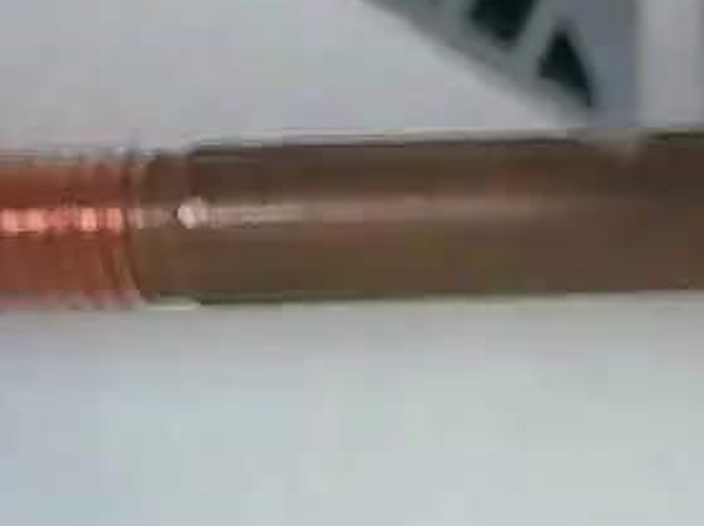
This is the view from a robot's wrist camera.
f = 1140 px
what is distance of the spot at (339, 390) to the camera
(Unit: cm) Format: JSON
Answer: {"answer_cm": 16.5}
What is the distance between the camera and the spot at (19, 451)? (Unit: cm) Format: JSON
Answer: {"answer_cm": 16.3}
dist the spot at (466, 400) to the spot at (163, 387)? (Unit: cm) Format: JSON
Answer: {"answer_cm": 4.4}
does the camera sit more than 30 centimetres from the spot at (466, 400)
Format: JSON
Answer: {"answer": false}
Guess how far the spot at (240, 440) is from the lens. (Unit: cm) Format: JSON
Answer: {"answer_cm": 16.3}
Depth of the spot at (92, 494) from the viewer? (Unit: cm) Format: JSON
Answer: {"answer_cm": 16.1}
